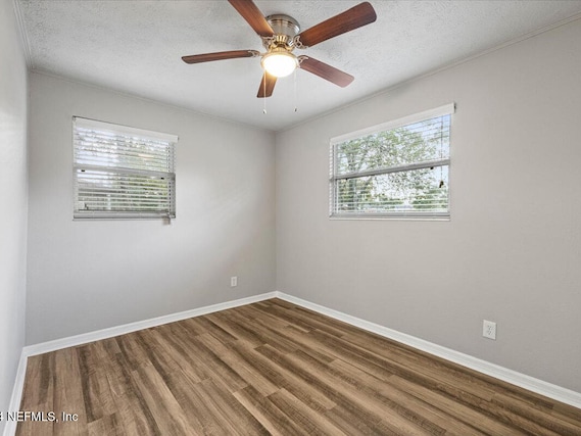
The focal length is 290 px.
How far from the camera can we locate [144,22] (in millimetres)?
1933

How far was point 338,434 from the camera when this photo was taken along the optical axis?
1606 millimetres

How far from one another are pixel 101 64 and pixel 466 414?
3754 millimetres

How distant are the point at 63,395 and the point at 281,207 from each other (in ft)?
9.94

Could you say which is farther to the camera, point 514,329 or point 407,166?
point 407,166

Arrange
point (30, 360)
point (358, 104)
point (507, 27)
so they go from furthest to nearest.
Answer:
point (358, 104)
point (30, 360)
point (507, 27)

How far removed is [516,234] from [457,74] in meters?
1.39

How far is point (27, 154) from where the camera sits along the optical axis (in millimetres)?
2434

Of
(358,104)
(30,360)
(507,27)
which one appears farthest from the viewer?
(358,104)

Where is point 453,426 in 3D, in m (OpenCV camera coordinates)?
(0.96, 1.22, 1.67)

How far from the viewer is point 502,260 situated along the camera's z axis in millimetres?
2154

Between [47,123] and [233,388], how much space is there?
279 cm

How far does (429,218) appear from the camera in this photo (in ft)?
8.51

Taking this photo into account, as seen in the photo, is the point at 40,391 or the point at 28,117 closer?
the point at 40,391

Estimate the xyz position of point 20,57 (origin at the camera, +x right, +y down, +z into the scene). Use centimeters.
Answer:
(-193, -115, 205)

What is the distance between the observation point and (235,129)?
12.8 feet

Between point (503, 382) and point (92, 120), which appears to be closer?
point (503, 382)

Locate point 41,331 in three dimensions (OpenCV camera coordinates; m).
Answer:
(-2.23, 1.02, 2.58)

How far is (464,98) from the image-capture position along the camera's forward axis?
2.36 metres

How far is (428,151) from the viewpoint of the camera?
103 inches

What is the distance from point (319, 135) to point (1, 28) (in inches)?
113

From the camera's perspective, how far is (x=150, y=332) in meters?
3.01

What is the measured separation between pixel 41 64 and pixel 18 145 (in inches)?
39.9
